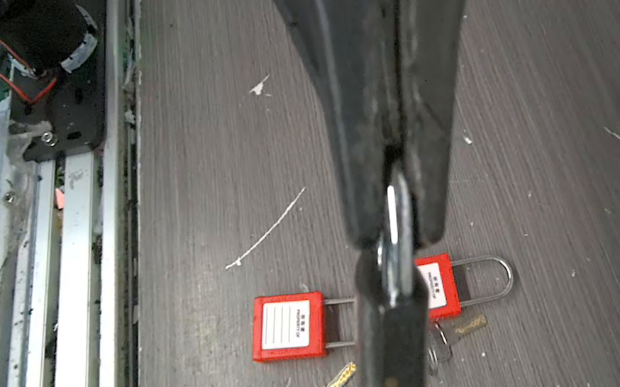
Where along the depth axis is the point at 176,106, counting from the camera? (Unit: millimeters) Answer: Estimated at 424 mm.
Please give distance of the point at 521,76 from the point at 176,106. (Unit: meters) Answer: I'd say 0.288 m.
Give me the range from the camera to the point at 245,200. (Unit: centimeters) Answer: That's 38.0 cm.
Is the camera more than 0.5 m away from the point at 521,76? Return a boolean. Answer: False
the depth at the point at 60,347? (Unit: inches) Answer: I'd say 14.3 in.
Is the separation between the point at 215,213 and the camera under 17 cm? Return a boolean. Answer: False
